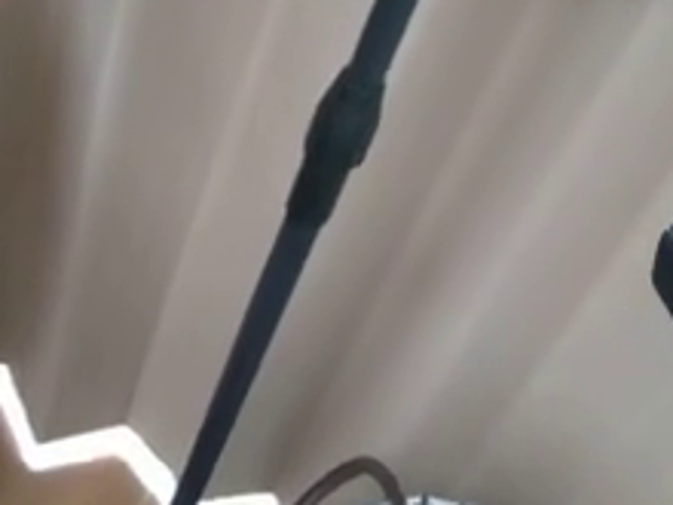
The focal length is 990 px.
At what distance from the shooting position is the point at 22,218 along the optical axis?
0.994m

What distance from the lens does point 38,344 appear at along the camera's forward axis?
112.7 centimetres

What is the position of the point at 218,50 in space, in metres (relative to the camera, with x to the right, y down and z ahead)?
(-0.099, -0.166, 0.817)

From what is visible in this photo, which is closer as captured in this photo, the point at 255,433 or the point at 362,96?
the point at 362,96

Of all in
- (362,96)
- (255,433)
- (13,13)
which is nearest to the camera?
(362,96)

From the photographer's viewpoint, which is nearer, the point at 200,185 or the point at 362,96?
the point at 362,96

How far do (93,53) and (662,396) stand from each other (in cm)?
60.8

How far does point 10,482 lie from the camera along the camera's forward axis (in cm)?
113.3

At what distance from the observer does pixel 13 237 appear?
40.13 inches

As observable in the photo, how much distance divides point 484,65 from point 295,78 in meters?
0.153

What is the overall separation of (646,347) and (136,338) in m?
0.523

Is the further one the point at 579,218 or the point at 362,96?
the point at 579,218

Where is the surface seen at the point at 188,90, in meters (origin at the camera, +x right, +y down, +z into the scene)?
(-0.129, -0.139, 0.849)

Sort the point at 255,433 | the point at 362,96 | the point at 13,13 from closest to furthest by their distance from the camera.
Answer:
the point at 362,96 → the point at 13,13 → the point at 255,433

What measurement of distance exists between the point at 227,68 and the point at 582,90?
0.927ft

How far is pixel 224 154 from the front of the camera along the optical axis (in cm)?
88.5

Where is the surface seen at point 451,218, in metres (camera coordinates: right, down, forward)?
(0.097, -0.028, 0.875)

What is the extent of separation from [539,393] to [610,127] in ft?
1.002

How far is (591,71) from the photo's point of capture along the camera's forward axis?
76.3cm

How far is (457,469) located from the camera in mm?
1084

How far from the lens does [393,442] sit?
108.2 centimetres

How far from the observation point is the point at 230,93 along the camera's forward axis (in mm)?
842

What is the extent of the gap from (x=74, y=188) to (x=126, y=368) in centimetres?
25.3
